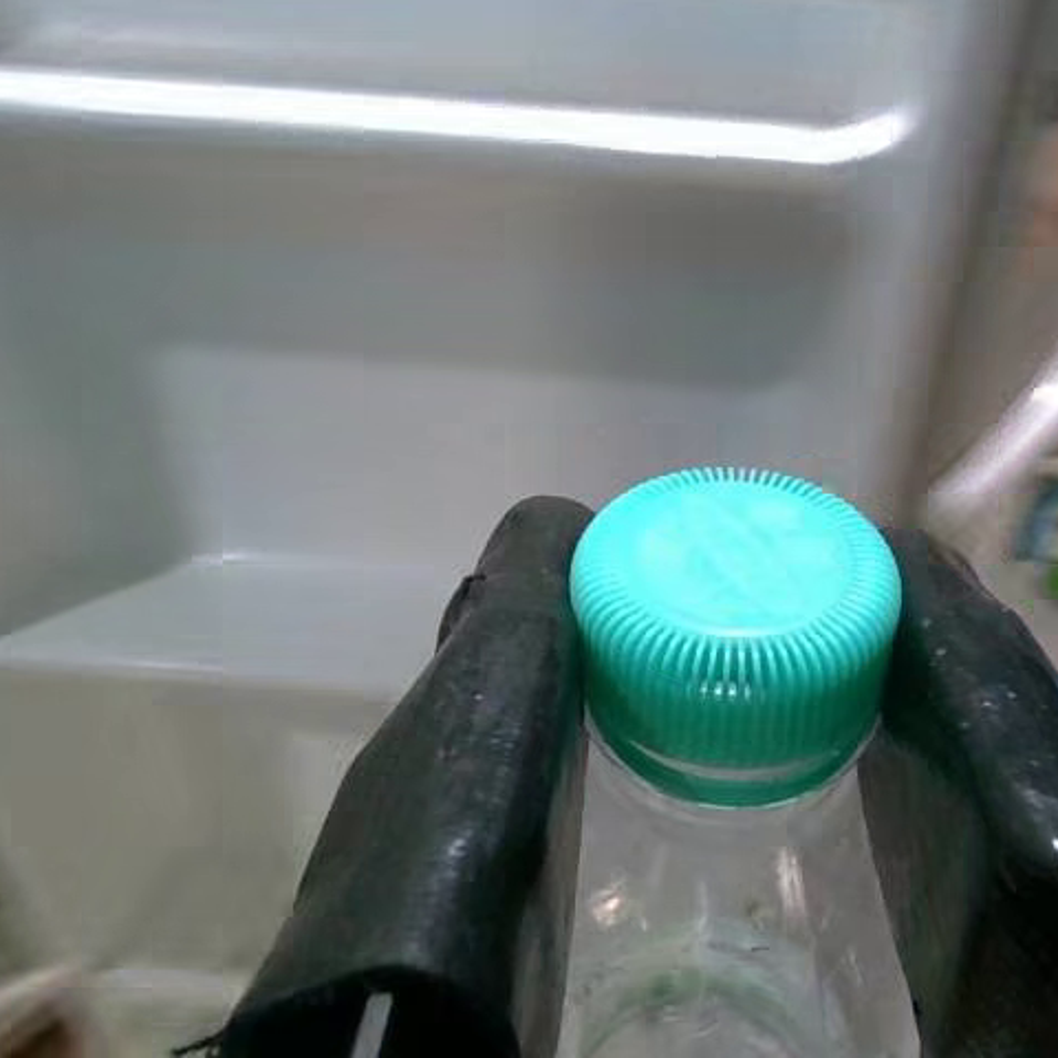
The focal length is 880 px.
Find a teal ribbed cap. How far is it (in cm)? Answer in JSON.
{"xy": [737, 594], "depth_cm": 7.7}
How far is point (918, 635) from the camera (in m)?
0.08
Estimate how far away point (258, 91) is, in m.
0.25
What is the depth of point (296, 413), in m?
0.36
